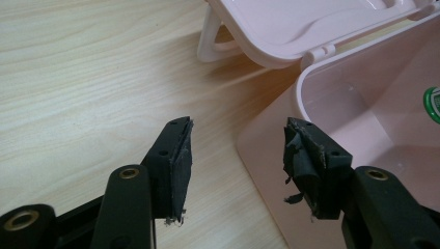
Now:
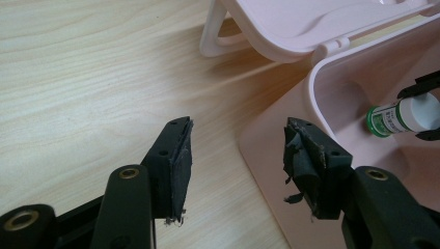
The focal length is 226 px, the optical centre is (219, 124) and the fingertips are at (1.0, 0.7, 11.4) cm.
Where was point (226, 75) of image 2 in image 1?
[223, 79]
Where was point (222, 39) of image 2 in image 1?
[218, 45]
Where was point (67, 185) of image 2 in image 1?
[74, 186]
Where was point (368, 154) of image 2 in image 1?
[365, 153]
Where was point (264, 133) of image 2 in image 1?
[259, 135]
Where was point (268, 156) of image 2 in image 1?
[264, 156]
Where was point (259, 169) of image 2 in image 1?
[257, 170]
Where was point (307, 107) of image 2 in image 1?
[295, 111]
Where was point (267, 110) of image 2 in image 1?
[262, 112]
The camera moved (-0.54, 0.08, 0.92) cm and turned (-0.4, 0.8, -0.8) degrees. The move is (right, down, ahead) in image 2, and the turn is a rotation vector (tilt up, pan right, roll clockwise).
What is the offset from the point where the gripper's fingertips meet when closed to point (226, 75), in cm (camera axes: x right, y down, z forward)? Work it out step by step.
Match in image 1: (223, 79)
Lens distortion: small
With the camera's turn undone = (223, 79) rotated by (0.4, -0.8, 0.8) degrees = (220, 77)
Parallax in x = 220 - 226 = -6 px, too small to triangulate
Estimated depth: about 25.7 cm
Right of the camera = (x - centre x) * depth / focal length = (226 - 219) * 25.7 / 226 = 0.8 cm
Down from the camera = (y - centre y) * depth / focal length = (75 - 124) * 25.7 / 226 = -5.6 cm
From the fingertips = (right, down, depth) - fingertips = (0.8, -5.6, 25.7) - (1.0, 0.7, 11.4) = (-0.2, -6.3, 14.3) cm
Between the fingers? no
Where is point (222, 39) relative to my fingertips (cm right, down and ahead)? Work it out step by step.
Match in image 1: (218, 45)
Lens distortion: small
With the camera's turn undone = (218, 45) rotated by (0.4, -0.8, 0.8) degrees = (216, 43)
Parallax in x = 216 - 222 = -6 px, too small to triangulate
Estimated depth: about 22.6 cm
Right of the camera = (x - centre x) * depth / focal length = (222 - 219) * 22.6 / 226 = 0.3 cm
Down from the camera = (y - centre y) * depth / focal length = (39 - 124) * 22.6 / 226 = -8.5 cm
From the fingertips = (right, down, depth) - fingertips = (0.3, -8.5, 22.6) - (1.0, 0.7, 11.4) = (-0.7, -9.2, 11.2) cm
Between the fingers? no
